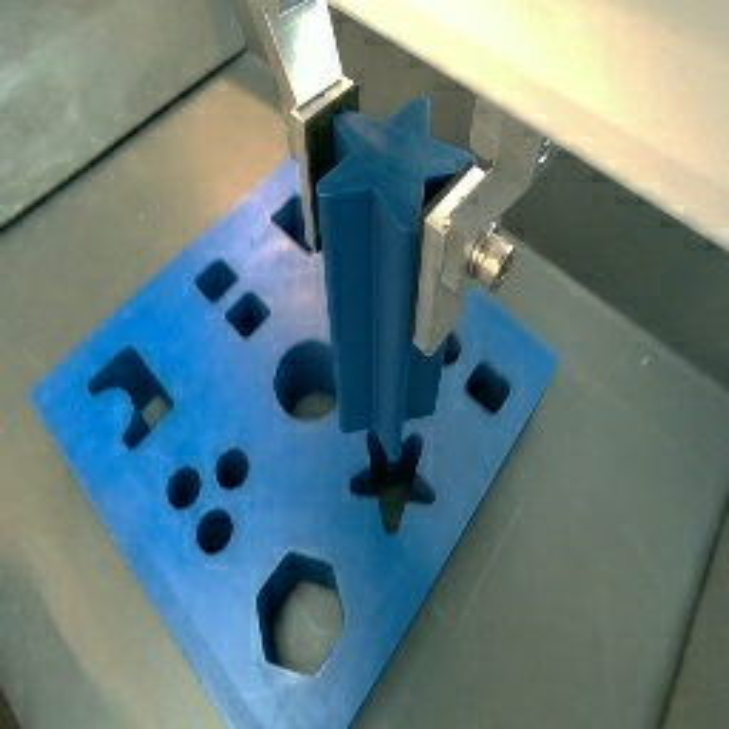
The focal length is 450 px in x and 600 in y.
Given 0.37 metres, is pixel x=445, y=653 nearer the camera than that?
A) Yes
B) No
A
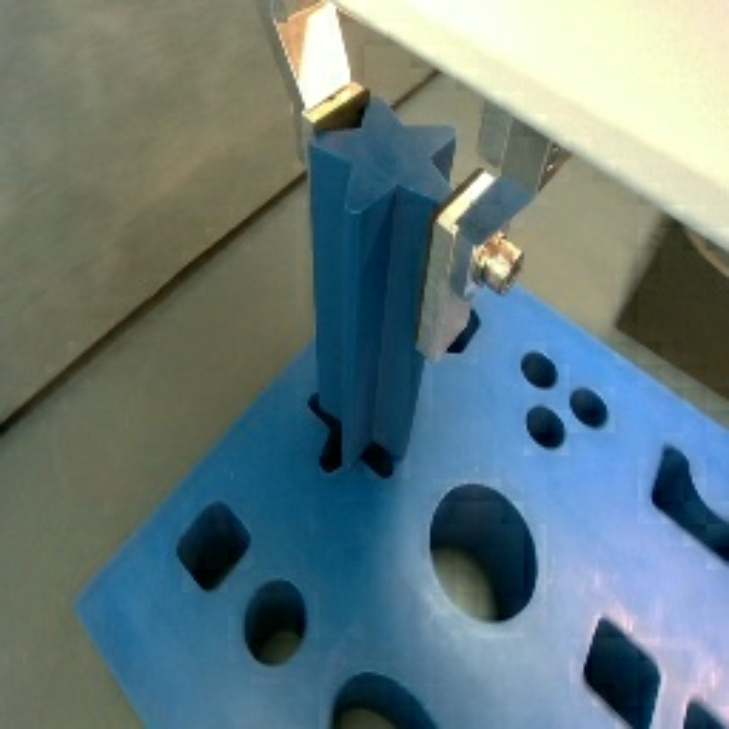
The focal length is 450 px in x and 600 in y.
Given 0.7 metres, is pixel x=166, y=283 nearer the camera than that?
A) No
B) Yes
B
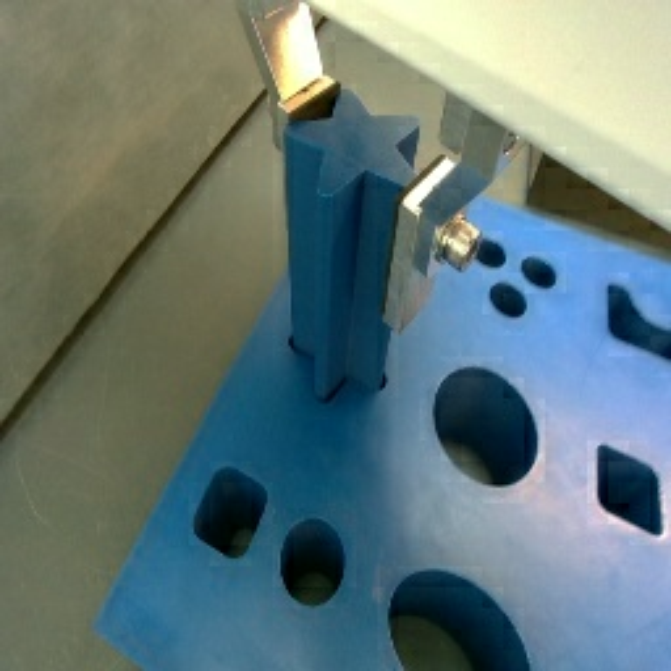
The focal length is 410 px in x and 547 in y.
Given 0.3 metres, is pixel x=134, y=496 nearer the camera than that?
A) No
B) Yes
B
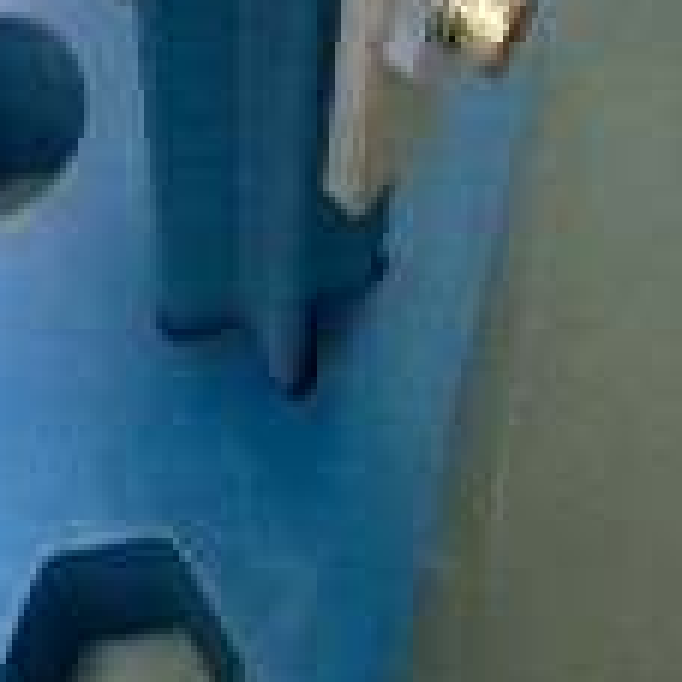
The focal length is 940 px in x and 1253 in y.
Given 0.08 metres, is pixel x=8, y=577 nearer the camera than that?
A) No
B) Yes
A
